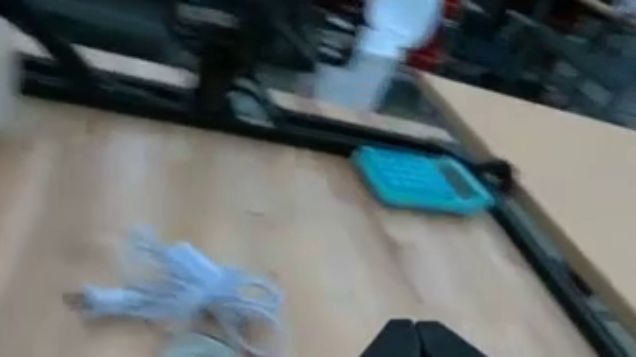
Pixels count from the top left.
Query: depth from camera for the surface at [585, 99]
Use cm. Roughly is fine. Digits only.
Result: 381
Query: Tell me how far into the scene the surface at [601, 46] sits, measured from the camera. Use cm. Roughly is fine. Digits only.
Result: 395
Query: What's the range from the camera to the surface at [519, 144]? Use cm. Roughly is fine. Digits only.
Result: 106
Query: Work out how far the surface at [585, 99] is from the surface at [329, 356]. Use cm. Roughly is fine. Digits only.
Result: 380
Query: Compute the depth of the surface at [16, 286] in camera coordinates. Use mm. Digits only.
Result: 444
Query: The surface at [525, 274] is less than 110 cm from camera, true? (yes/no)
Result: Yes
